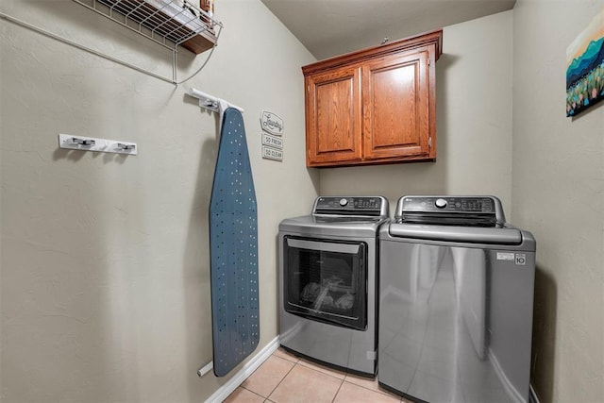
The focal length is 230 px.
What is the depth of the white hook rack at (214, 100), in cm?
122.5
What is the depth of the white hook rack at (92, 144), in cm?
82.7
